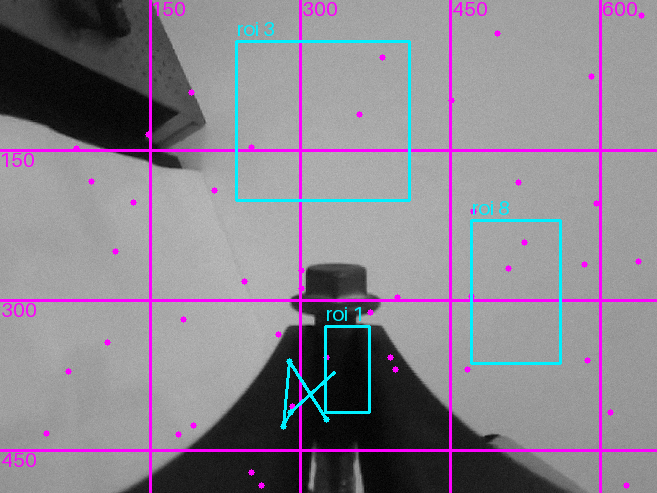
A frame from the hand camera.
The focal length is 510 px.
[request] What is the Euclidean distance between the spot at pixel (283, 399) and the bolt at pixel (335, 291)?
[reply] 0.030 metres
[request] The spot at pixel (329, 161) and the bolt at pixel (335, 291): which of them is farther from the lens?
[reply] the spot at pixel (329, 161)
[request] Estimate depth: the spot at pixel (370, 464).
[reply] 0.092 metres
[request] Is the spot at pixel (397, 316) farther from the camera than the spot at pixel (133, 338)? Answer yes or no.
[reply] yes
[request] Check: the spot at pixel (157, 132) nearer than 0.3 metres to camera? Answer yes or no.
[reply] no
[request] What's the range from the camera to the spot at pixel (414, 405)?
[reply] 0.081 metres
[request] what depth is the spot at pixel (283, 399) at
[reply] 0.083 metres
